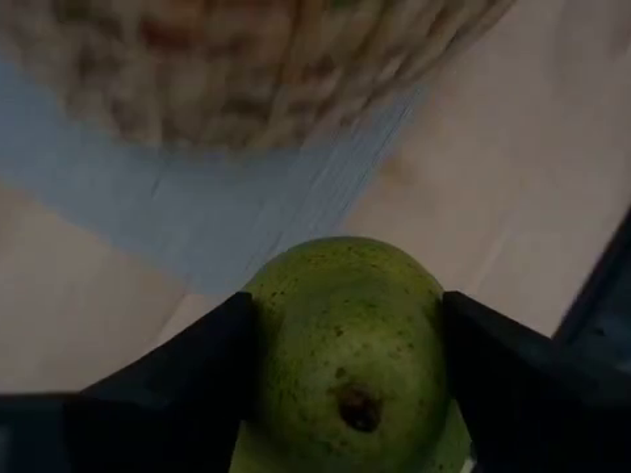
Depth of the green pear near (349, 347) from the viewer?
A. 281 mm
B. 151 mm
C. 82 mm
C.
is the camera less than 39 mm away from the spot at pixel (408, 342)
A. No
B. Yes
A.
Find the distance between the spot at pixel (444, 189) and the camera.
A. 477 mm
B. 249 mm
B.
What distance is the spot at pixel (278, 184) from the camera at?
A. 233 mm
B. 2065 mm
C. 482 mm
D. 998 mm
A.
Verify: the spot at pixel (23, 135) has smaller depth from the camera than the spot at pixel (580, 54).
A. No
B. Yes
B.
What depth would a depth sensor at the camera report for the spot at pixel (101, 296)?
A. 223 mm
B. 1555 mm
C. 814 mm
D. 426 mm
A.
